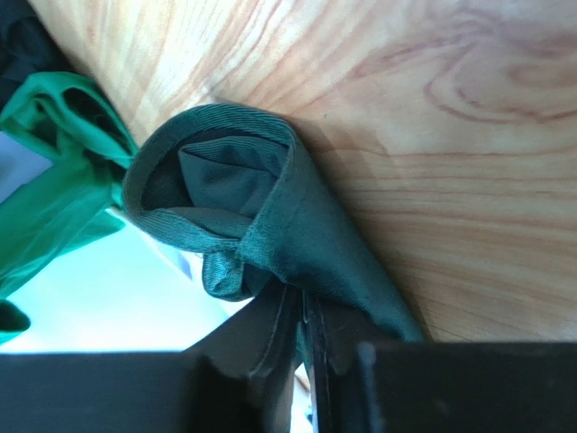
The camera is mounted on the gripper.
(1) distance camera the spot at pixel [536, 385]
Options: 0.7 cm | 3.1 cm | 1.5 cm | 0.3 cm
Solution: 3.1 cm
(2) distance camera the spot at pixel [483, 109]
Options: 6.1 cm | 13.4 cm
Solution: 6.1 cm
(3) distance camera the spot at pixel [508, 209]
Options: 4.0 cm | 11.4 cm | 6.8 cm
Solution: 6.8 cm
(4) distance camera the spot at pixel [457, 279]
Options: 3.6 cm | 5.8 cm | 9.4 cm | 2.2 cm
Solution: 9.4 cm
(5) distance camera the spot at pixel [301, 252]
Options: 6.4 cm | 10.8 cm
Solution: 10.8 cm
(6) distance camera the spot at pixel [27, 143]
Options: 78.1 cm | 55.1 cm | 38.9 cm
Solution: 38.9 cm
